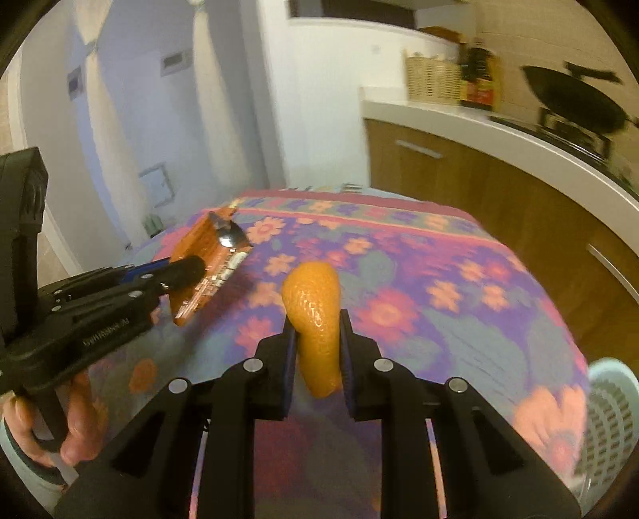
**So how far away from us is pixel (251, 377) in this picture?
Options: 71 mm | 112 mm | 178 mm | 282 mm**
71 mm

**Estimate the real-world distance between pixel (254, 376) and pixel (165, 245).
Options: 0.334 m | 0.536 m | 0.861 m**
0.334 m

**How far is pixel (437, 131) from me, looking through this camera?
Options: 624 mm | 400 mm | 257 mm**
400 mm

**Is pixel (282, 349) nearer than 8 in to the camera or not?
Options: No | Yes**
Yes

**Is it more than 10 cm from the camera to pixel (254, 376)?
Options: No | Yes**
No

